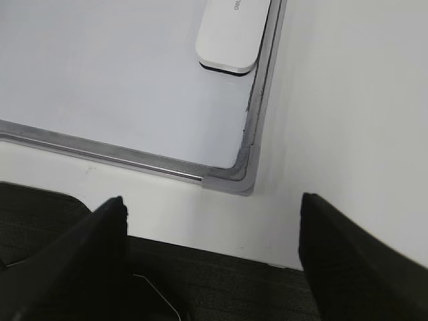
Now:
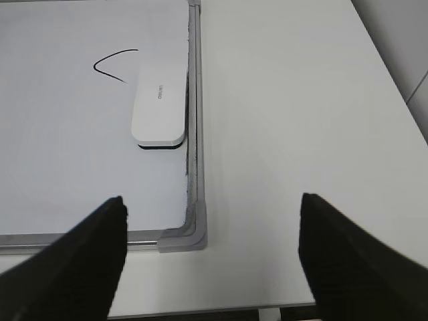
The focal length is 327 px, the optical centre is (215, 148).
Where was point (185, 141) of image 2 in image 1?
[253, 70]
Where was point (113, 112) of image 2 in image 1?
[178, 14]
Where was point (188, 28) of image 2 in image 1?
out of view
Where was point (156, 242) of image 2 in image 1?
[201, 178]
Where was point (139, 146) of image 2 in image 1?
[200, 64]
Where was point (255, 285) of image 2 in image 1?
[293, 247]
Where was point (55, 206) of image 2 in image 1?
[104, 112]
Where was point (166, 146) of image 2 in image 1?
[231, 72]
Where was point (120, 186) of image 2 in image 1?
[172, 107]
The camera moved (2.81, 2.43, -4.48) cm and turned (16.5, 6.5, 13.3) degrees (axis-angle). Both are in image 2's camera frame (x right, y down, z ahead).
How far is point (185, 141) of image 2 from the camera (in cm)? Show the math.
Same point in image 1: (253, 70)
Lens distortion: small
Corrected for the turn = (253, 70) rotated by (-16.5, -6.5, -13.3) degrees = (208, 163)
Parallax in x = 208 − 185 = 23 px
Pixels from centre = 208 − 215 = -7 px
Depth = (focal length × move right − pixels from centre × move ahead) / parallax = (327 × 2.81 − (-7) × (-4.48)) / 23 = (918.87 − 31.36) / 23 = 887.51 / 23 = 38.6 cm
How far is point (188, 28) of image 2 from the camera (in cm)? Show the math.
Same point in image 1: out of view, so can't triangulate
Depth by eye ≈ 52.3 cm
